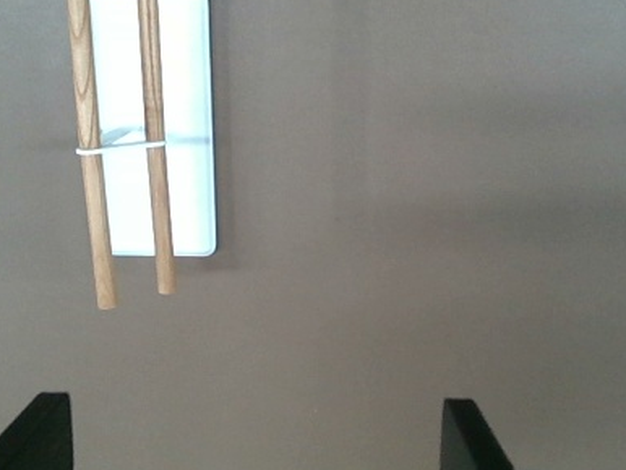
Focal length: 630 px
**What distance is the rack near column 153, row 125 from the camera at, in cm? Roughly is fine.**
46 centimetres.

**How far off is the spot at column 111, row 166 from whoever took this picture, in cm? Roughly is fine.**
56 centimetres.

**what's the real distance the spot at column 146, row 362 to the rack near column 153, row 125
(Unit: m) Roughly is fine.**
0.27 metres.

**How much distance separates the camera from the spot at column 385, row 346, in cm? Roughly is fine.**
62 centimetres.

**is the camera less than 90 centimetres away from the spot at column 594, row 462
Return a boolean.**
True

